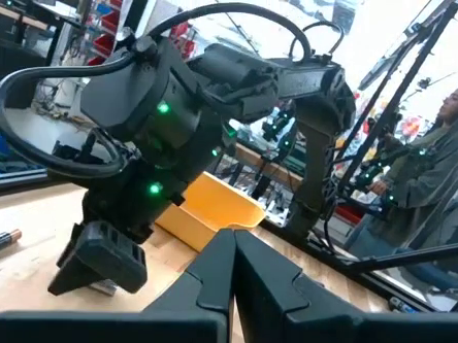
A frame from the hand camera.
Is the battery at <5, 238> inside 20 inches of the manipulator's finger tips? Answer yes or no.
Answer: yes
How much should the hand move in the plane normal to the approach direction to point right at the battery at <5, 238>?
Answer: left 8.5 inches / down 4.2 inches
